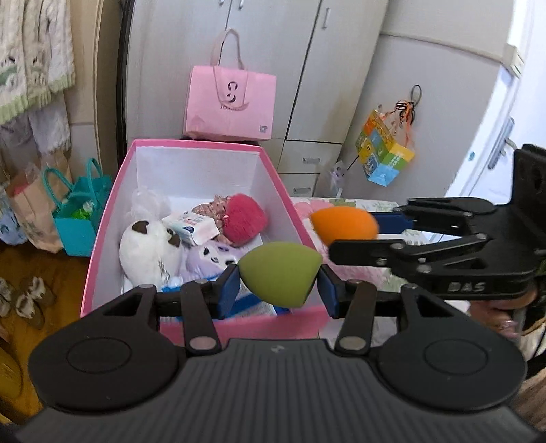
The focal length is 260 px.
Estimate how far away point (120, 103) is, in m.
0.591
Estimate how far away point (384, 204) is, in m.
0.578
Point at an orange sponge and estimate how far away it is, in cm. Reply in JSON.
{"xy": [336, 222], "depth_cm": 17.9}
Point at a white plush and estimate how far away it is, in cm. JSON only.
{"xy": [150, 249], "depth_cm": 23.5}
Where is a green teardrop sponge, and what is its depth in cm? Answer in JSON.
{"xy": [277, 271], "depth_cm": 13.7}
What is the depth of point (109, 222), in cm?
21.0
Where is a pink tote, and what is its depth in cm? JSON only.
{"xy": [230, 105], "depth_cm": 82.6}
